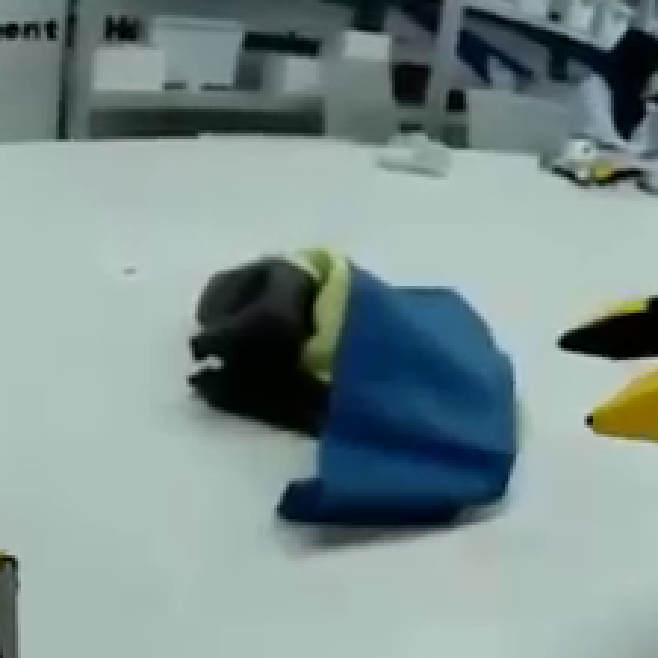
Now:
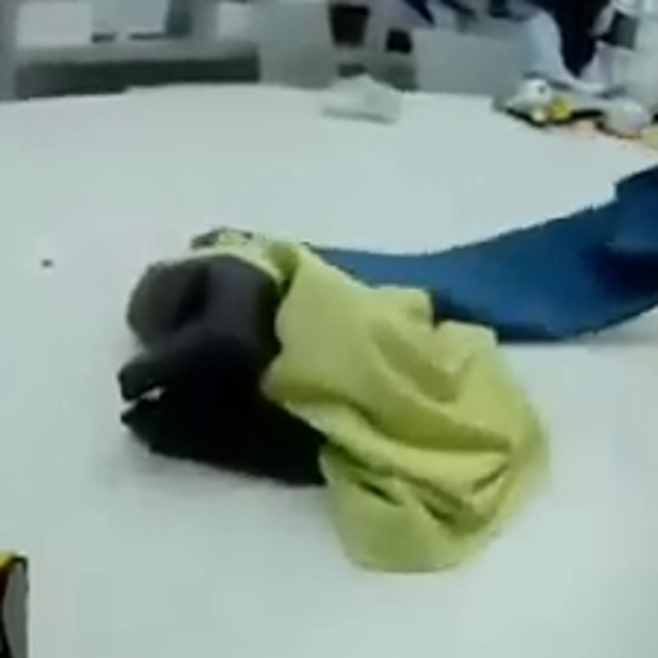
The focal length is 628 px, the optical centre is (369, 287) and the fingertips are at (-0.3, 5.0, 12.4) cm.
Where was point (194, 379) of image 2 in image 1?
[250, 346]
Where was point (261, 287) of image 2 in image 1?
[303, 283]
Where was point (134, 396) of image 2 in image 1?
[201, 359]
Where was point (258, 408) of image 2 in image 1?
[300, 380]
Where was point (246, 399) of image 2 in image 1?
[289, 373]
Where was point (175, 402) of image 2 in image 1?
[232, 374]
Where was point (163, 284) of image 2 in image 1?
[225, 285]
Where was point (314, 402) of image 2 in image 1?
[343, 373]
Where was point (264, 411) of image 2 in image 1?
[304, 382]
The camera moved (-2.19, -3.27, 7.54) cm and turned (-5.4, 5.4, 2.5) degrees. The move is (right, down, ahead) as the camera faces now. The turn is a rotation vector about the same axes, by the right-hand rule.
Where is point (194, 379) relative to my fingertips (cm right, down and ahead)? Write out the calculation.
In image 1: (250, 346)
Lens distortion: small
Corrected for the turn = (250, 346) rotated by (5.4, -5.4, -2.5) degrees = (190, 294)
Disparity in y = 294 - 379 = -85 px
Pixels from centre = 294 - 287 = 7 px
Depth = (focal length · move down - pixels from centre · move ahead) / disparity = (628 · (-3.27) - 7 · 7.54) / (-85) = (-2053.56 - 52.78) / (-85) = -2106.34 / (-85) = 24.8 cm
Right of the camera ≈ -7.1 cm
Down from the camera ≈ 3.8 cm
Offset = (right, down, depth) - fingertips = (-7.1, 3.8, 24.8) - (-0.3, 5.0, 12.4) = (-6.8, -1.2, 12.4) cm
Between the fingers? no
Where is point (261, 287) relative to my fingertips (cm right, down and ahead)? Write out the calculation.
In image 1: (303, 283)
Lens distortion: small
Corrected for the turn = (303, 283) rotated by (5.4, -5.4, -2.5) degrees = (240, 227)
Disparity in y = 227 - 287 = -60 px
Pixels from centre = 227 - 287 = -60 px
Depth = (focal length · move down - pixels from centre · move ahead) / disparity = (628 · (-3.27) - (-60) · 7.54) / (-60) = (-2053.56 - (-452.4)) / (-60) = -1601.16 / (-60) = 26.7 cm
Right of the camera = (x - centre x) · depth / focal length = (261 - 369) · 26.7 / 628 = -4.6 cm
Down from the camera = (y - centre y) · depth / focal length = (287 - 287) · 26.7 / 628 = 0.0 cm
Offset = (right, down, depth) - fingertips = (-4.6, 0.0, 26.7) - (-0.3, 5.0, 12.4) = (-4.3, -5.0, 14.3) cm
Between the fingers? no
